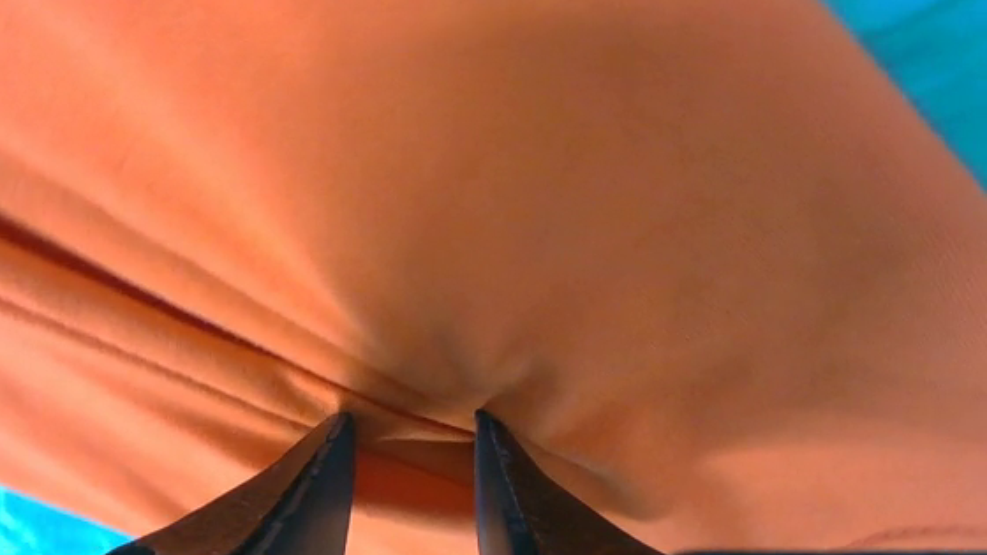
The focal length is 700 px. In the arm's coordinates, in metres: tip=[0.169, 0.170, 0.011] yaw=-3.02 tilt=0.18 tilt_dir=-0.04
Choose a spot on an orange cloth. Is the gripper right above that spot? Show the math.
Orange cloth: pixel (208, 189)
Where the gripper would land: (412, 431)
Offset right in the picture: about -0.030 m
Offset up in the picture: about 0.059 m
Picture right, in the arm's axes = (cos(yaw), sin(yaw)) = (cos(-3.02), sin(-3.02)) = (-0.993, -0.121)
Picture up, in the arm's axes = (-sin(yaw), cos(yaw)) = (0.121, -0.993)
Move = offset right * picture right + offset up * picture up = -0.030 * (-0.993, -0.121) + 0.059 * (0.121, -0.993) = (0.037, -0.055) m
Goal = tip + move = (0.169, 0.170) + (0.037, -0.055) = (0.206, 0.115) m
Length of the move = sqrt(0.037^2 + (-0.055)^2) = 0.066 m
Lined up (within 0.02 m)? 0.066 >= 0.02, so no
